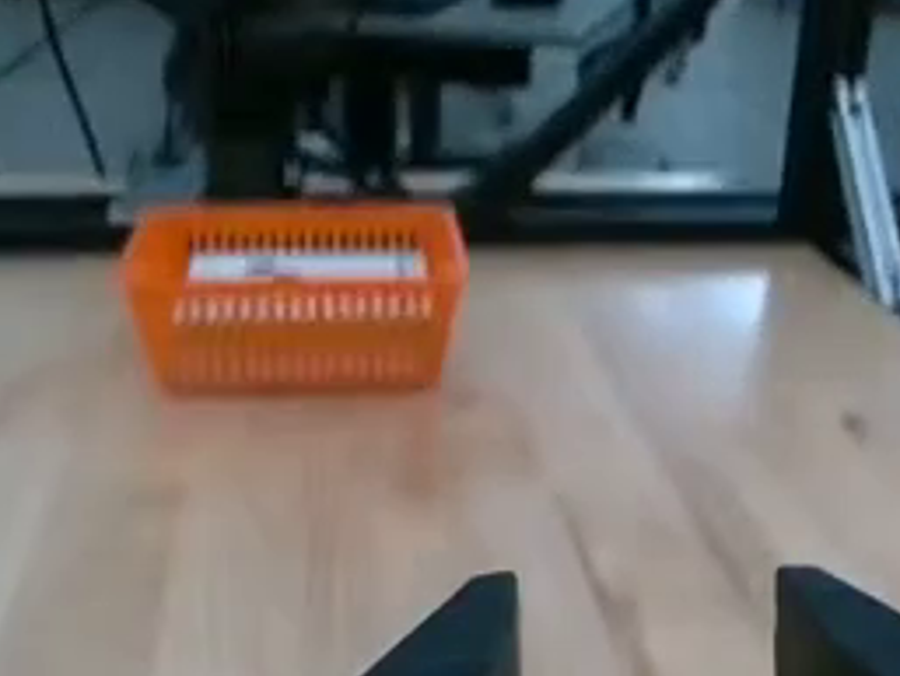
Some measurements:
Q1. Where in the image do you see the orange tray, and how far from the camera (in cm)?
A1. (295, 320), 49.8 centimetres

